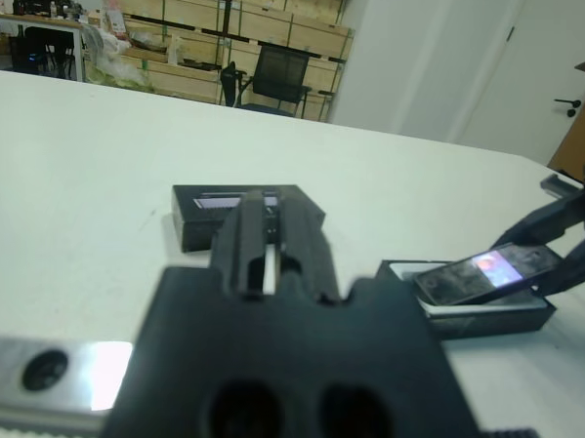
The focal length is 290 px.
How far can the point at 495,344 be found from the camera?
184 mm

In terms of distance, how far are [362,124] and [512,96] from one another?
1.199 m

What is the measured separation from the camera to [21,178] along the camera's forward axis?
0.711 feet

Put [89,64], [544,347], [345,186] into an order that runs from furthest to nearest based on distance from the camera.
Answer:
[89,64], [345,186], [544,347]

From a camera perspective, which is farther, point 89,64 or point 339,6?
point 339,6

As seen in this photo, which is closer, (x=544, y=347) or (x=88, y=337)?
(x=88, y=337)

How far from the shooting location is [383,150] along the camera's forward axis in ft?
1.855

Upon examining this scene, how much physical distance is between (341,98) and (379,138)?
87.21 inches

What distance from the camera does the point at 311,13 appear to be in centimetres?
256.6

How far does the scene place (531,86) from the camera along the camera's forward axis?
2388 mm

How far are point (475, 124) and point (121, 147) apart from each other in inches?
127.59

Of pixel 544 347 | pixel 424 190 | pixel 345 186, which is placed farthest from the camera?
pixel 424 190

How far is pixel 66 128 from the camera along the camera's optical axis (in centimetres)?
32.7

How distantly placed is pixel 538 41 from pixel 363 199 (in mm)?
3062

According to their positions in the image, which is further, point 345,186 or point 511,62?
point 511,62

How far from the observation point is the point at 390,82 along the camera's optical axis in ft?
8.681

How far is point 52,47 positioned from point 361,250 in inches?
135.95

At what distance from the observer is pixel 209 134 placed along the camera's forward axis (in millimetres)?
428

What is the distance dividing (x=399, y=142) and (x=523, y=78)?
2.599 m

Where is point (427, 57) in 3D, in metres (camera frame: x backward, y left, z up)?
(-2.574, -1.153, 1.395)

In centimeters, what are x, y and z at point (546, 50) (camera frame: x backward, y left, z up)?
(-229.5, -194.6, 129.7)

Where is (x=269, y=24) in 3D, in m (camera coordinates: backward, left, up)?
(-2.369, 0.195, 1.607)

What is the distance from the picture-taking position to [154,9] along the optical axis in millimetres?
2338
